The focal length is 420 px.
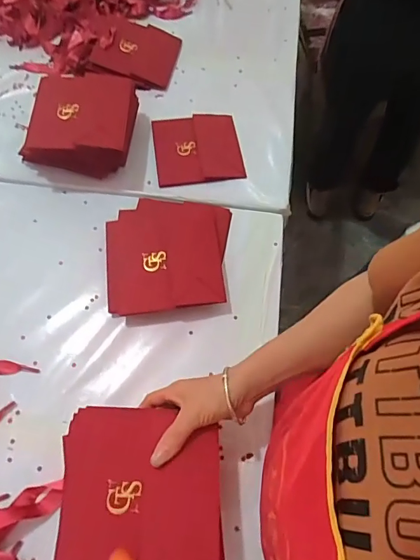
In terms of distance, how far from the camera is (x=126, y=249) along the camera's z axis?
59.1cm

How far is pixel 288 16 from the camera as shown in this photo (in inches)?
34.40

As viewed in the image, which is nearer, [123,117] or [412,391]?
[412,391]

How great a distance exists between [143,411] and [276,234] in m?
0.321

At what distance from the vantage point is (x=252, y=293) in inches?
23.24

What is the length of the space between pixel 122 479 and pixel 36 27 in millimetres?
831

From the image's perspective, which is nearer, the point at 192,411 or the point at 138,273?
the point at 192,411

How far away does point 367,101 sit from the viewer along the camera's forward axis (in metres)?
1.278

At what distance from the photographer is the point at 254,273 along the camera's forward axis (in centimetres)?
60.3

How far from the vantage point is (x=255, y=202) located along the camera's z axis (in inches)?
25.56

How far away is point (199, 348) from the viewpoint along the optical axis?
548 mm

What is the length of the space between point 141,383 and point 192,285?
0.138 metres

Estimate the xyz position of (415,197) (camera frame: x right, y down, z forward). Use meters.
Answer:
(0.832, -0.334, 1.680)

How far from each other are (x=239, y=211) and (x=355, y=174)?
1087 millimetres

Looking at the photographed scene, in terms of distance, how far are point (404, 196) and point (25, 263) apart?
1522 millimetres

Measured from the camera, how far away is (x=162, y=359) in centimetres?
54.1

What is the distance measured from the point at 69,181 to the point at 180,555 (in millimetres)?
526

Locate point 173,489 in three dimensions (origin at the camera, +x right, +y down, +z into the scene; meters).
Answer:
(-0.034, 0.197, 0.398)

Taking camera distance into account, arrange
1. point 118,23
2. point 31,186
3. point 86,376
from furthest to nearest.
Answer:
1. point 118,23
2. point 31,186
3. point 86,376

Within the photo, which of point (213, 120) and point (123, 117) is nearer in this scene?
point (123, 117)

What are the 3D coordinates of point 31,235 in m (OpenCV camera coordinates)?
(-0.266, -0.066, 0.621)

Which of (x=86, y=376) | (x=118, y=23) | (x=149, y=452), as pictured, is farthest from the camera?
(x=118, y=23)

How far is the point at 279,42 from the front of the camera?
829 millimetres
